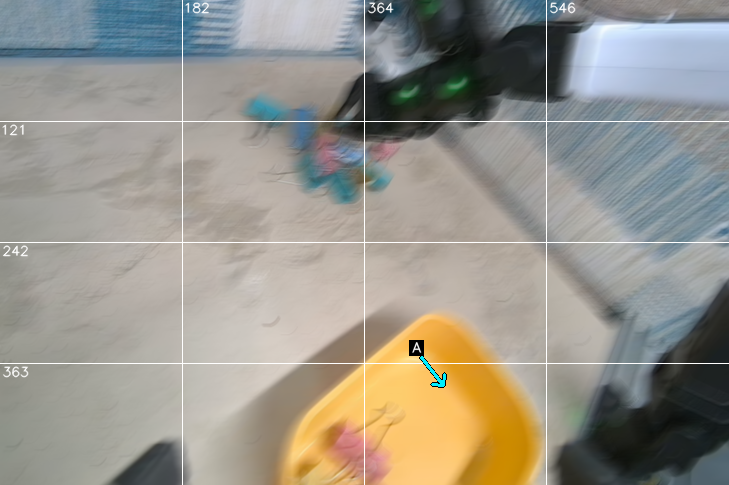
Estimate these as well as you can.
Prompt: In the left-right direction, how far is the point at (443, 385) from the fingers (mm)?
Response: 80 millimeters to the right.

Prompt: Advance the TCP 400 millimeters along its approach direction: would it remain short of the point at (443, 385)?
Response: No.

